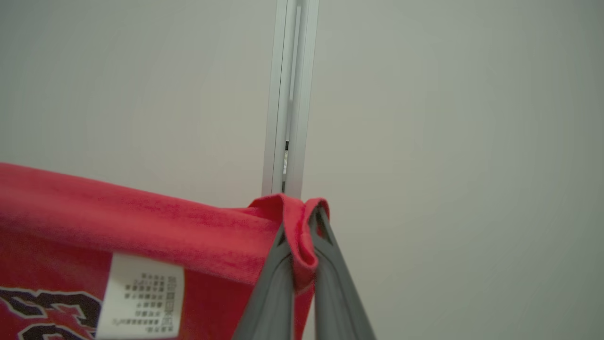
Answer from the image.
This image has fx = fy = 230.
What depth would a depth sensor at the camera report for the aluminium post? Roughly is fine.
The camera is 40 cm from the aluminium post.
